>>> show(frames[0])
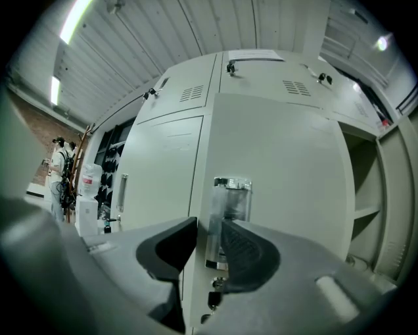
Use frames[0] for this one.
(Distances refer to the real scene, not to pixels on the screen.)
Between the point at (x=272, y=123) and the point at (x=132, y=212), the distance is 35.9 centimeters.
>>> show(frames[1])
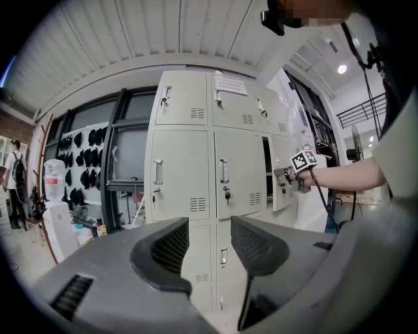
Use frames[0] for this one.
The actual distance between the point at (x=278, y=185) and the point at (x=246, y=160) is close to 6.2 centimeters.
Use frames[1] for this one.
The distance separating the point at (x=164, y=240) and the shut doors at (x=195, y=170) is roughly 37.3 centimeters.
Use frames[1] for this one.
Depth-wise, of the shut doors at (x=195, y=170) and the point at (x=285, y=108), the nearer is the shut doors at (x=195, y=170).
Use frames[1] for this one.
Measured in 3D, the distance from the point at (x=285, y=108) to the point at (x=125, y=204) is 240.6 centimeters.
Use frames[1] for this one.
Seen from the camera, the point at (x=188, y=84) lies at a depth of 48.5 centimeters.
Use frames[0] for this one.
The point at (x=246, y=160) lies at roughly 13.2 centimeters from the camera.
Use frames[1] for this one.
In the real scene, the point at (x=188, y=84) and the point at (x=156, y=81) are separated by 123.6 centimeters, point to point.
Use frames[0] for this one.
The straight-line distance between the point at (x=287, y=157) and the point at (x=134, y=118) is 271.5 centimeters.
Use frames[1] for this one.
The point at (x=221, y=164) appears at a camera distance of 45.5 centimeters.
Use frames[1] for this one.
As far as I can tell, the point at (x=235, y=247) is 10.1 centimeters from the camera.
